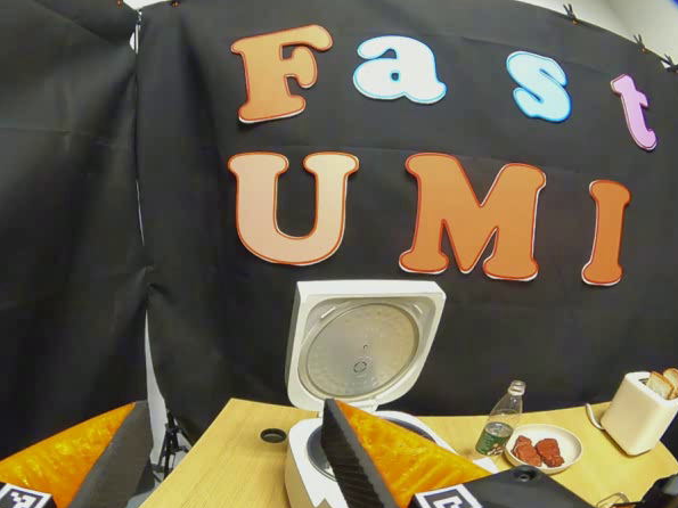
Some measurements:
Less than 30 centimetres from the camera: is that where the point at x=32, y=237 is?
No
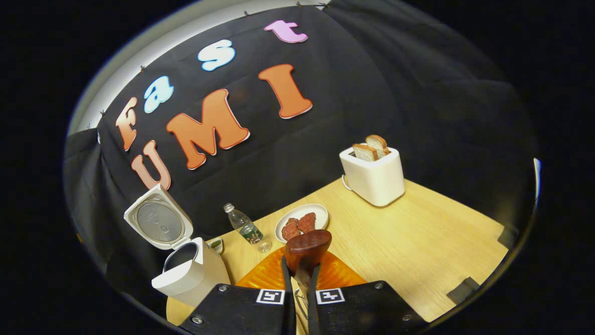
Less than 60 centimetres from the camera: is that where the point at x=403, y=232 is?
Yes
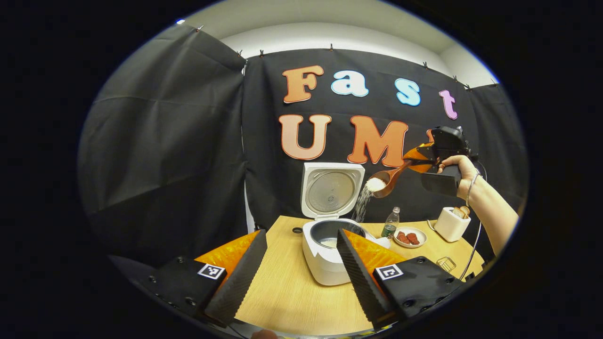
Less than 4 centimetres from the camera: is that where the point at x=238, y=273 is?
No
